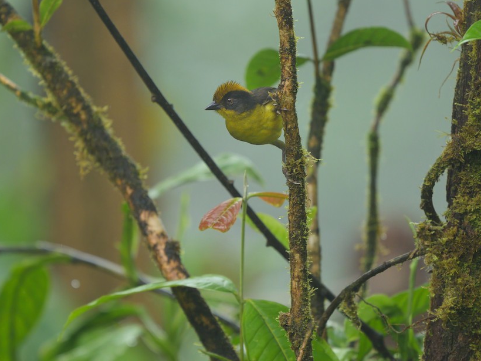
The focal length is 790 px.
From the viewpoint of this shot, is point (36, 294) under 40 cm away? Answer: no
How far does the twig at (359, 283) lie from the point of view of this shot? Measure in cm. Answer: ~60.2 cm
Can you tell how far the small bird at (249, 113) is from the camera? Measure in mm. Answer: ~643 mm
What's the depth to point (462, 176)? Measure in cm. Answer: ~60.7 cm
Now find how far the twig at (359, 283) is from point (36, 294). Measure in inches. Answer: ~18.0 in
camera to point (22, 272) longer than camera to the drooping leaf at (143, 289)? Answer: yes
